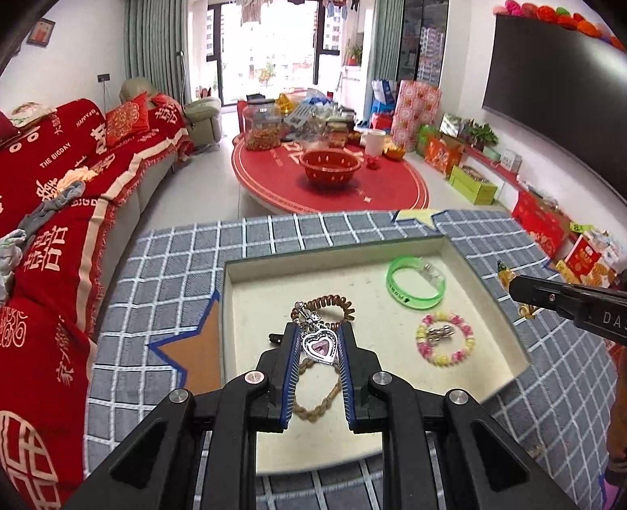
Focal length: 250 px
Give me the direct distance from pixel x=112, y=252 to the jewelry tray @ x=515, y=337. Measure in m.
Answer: ~1.187 m
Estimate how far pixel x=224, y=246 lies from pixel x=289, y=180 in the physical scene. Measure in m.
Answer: ~0.456 m
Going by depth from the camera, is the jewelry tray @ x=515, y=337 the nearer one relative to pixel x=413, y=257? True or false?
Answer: true
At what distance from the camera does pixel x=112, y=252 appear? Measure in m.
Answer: ~0.767 m
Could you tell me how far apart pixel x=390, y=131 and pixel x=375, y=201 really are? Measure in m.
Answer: ~2.027 m
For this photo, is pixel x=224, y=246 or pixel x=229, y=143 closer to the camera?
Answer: pixel x=224, y=246
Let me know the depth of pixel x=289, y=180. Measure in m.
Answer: ~0.732 m
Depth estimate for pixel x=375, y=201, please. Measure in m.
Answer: ~0.658 m
